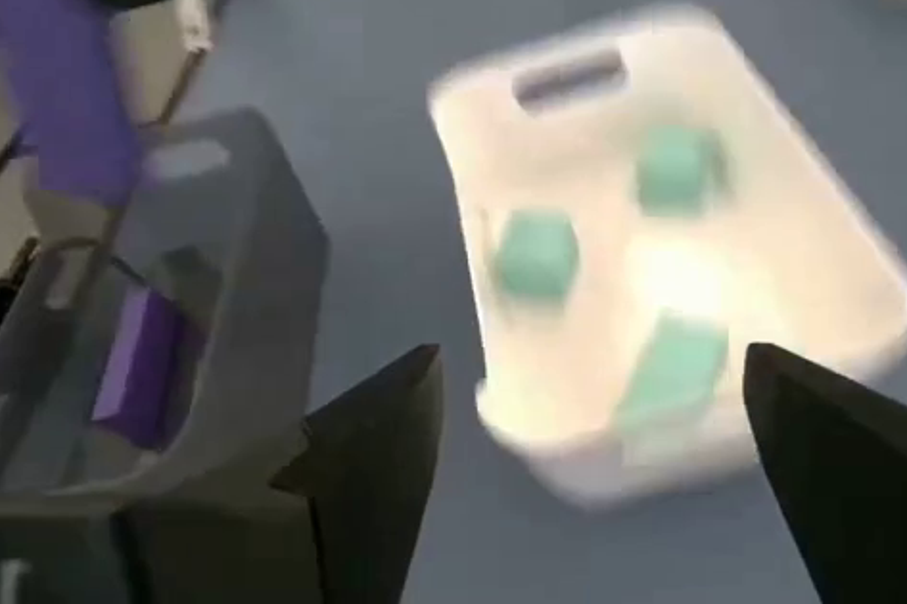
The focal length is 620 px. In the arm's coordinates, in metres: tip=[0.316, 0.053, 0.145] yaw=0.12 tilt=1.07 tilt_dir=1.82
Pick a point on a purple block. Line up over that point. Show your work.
Purple block: at (131, 401)
Spot straight below the gripper: (655, 571)
Gap right in the picture ≈ -0.230 m
Gap up in the picture ≈ 0.077 m
Picture right, in the arm's axes = (cos(yaw), sin(yaw)) = (cos(0.12), sin(0.12)) = (0.993, 0.120)
Picture up, in the arm's axes = (-sin(yaw), cos(yaw)) = (-0.120, 0.993)
Move = gap right · picture right + gap up · picture up = -0.230 · (0.993, 0.120) + 0.077 · (-0.120, 0.993) = (-0.238, 0.049) m
Target = tip + move = (0.316, 0.053) + (-0.238, 0.049) = (0.078, 0.102) m
Length of the move = √((-0.238)² + 0.049²) = 0.243 m
Lined up to begin with (within 0.02 m)? 0.243 ≥ 0.02, so no
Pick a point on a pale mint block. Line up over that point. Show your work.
Pale mint block: at (539, 248)
Spot straight below the gripper: (655, 571)
Gap right in the picture ≈ -0.033 m
Gap up in the picture ≈ 0.126 m
Picture right, in the arm's axes = (cos(yaw), sin(yaw)) = (cos(0.12), sin(0.12)) = (0.993, 0.120)
Picture up, in the arm's axes = (-sin(yaw), cos(yaw)) = (-0.120, 0.993)
Move = gap right · picture right + gap up · picture up = -0.033 · (0.993, 0.120) + 0.126 · (-0.120, 0.993) = (-0.048, 0.121) m
Target = tip + move = (0.316, 0.053) + (-0.048, 0.121) = (0.268, 0.174) m
Length of the move = √((-0.048)² + 0.121²) = 0.130 m
Lined up to begin with (within 0.02 m)? 0.130 ≥ 0.02, so no
